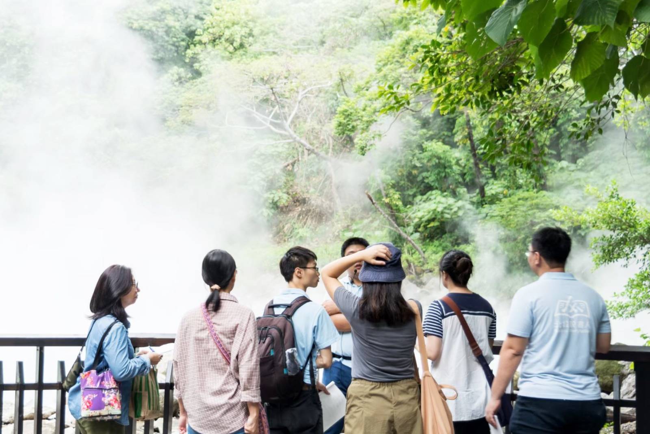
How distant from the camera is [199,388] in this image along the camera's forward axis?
2.13 m

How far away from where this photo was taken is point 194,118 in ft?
55.0

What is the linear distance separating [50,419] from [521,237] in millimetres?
10309

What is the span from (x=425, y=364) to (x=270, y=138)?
1479 cm

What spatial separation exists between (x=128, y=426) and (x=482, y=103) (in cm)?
377

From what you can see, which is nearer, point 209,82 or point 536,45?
point 536,45

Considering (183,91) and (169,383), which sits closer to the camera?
(169,383)

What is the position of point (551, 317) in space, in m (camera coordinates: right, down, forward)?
(0.79, 0.35, 2.09)

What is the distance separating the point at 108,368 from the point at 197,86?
15488mm

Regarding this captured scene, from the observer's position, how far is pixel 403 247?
48.4 ft

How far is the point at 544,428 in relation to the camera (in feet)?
6.72

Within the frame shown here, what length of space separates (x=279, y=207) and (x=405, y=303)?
1430 cm

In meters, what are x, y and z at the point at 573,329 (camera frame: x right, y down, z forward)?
(0.87, 0.39, 2.08)

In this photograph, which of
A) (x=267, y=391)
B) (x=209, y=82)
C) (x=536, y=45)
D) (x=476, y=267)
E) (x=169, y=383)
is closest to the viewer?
(x=536, y=45)

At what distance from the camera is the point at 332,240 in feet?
51.1

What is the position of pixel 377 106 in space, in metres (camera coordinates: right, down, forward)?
(1.27, -2.68, 14.43)

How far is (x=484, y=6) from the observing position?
57.1 inches

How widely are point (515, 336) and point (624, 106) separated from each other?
4.83 metres

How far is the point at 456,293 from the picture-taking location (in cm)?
234

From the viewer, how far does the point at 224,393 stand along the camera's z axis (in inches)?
83.3

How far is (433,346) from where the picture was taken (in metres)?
2.27

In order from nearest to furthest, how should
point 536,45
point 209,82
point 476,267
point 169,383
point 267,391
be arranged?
point 536,45, point 267,391, point 169,383, point 476,267, point 209,82
